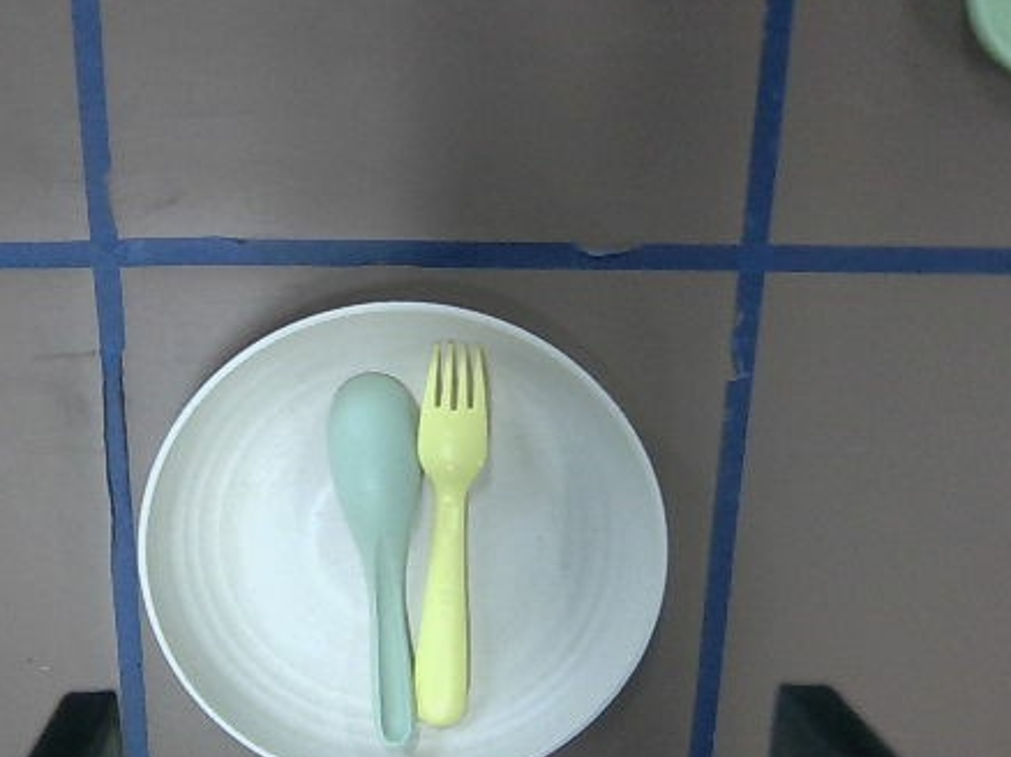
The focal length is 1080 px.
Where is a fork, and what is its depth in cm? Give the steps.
Pixel: (453, 407)
Endpoints: (430, 722), (460, 345)
Size in pixels = √((460 − 430)² + (722 − 345)²) = 378 px
True size ≈ 15.2 cm
Depth = focal length × true size / size in pixels = 1080 × 15.2 / 378 = 43.4 cm
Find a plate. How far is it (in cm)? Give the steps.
Pixel: (248, 564)
Endpoints: (139, 548), (665, 548)
Size in pixels = 665 − 139 = 526 px
True size ≈ 19.6 cm
Depth = focal length × true size / size in pixels = 1080 × 19.6 / 526 = 40.2 cm
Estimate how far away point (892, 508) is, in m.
0.42
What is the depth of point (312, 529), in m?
0.42
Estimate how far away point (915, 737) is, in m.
0.45
